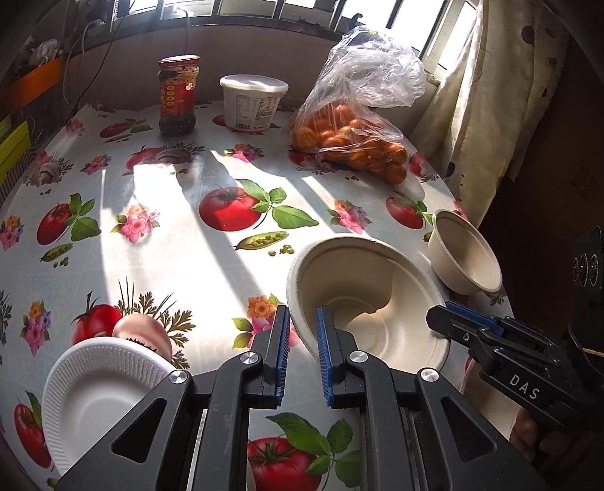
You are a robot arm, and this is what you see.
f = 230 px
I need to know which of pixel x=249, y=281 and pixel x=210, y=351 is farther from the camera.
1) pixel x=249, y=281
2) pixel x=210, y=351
1
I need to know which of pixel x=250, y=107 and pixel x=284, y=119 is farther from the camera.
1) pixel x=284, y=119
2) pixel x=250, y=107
1
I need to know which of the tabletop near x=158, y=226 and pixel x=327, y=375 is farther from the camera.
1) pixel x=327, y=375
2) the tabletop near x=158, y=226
2
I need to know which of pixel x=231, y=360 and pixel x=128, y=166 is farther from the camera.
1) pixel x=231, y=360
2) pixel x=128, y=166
2
